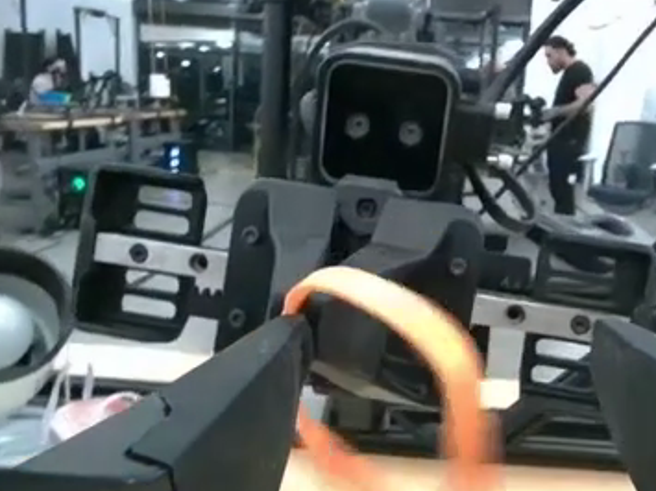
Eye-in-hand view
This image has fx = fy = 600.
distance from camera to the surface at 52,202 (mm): 4583
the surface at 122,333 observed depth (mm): 198
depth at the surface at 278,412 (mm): 92
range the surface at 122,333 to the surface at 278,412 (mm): 120
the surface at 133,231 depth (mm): 192
